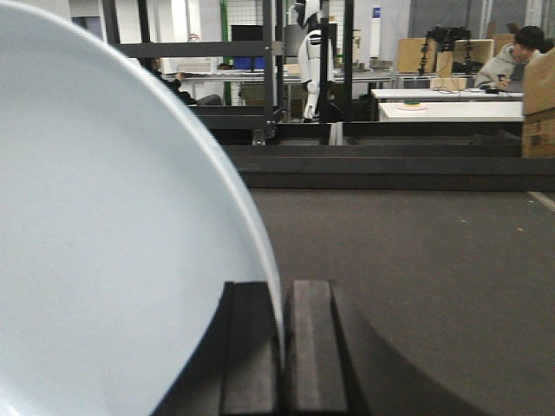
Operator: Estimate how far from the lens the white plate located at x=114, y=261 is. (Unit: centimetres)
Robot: 13.8 cm
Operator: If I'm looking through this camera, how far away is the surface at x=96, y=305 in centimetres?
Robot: 14.0 cm
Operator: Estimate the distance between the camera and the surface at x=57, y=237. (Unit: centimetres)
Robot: 14.1 cm
